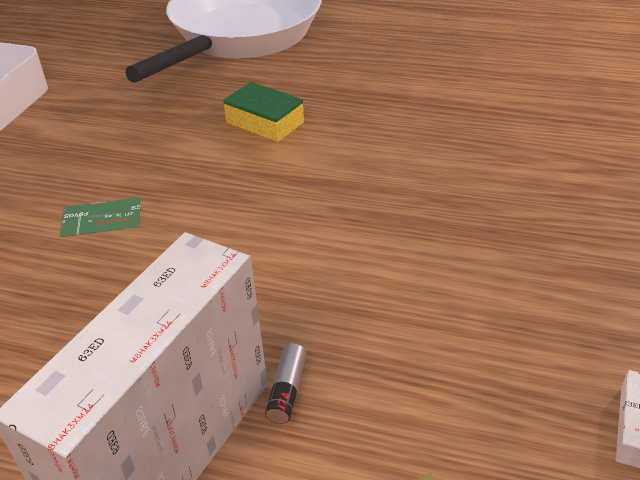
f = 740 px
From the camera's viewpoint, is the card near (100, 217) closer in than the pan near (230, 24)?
yes
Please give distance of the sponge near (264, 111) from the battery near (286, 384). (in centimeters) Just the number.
41.5
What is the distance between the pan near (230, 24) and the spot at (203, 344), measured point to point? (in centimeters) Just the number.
79.0
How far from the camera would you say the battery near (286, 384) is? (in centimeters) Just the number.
61.8
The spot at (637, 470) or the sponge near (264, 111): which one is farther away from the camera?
sponge near (264, 111)
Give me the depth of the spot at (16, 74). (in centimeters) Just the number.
98.9
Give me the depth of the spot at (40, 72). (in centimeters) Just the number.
103.5
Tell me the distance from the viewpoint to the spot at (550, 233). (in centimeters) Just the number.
78.2
